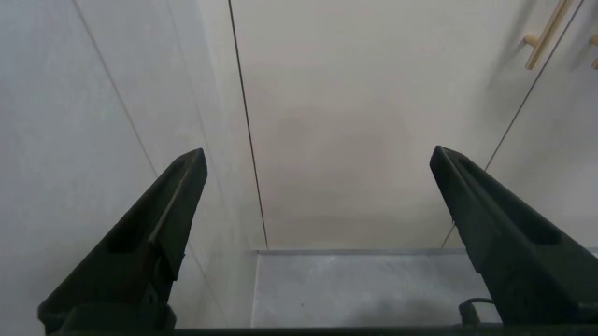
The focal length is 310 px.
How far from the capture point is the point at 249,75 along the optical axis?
0.413 m

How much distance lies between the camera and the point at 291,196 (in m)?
0.590

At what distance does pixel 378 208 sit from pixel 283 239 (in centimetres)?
22.2

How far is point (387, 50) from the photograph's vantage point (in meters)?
0.396

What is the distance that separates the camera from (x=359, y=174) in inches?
21.77

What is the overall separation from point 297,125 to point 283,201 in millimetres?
180

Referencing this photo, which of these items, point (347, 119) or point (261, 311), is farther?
point (261, 311)

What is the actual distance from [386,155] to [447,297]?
433 millimetres

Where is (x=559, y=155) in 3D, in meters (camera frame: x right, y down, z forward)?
(0.469, -0.028, 0.538)

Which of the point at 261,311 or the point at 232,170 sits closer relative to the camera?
the point at 232,170

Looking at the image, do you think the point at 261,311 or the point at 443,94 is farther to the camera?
the point at 261,311

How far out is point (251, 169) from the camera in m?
0.536

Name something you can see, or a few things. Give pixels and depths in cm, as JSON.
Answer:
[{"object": "grey floor strip", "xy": [346, 289], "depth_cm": 72.9}]

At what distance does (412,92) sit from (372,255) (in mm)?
482

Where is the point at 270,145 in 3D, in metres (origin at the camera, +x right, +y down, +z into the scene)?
(-0.044, -0.043, 0.498)

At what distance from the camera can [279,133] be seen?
48.3 cm

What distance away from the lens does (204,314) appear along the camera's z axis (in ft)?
1.163

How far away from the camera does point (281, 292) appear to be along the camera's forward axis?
721mm
